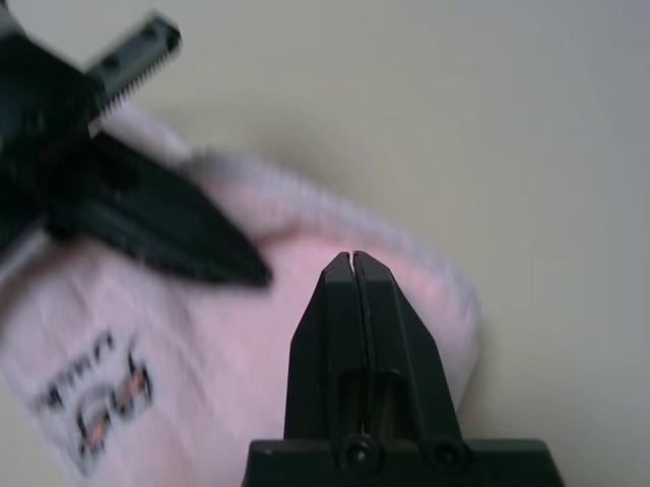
The camera sees the point at 308,433 at a depth of 3 in.
Comparing how far the point at 557,213 and the point at 269,54 are from the camera, the nearer is the point at 557,213.
The scene depth at the point at 554,40 is 9 in.
Between the point at 388,398 and the point at 196,358, the one that lies farther from the camera is the point at 196,358.
The image puts the point at 187,225 at a depth of 6 in.
The point at 308,433 and the point at 269,54 are 9 in apart.
The segment joining the point at 388,398 and the point at 187,225 has a length of 4 in.
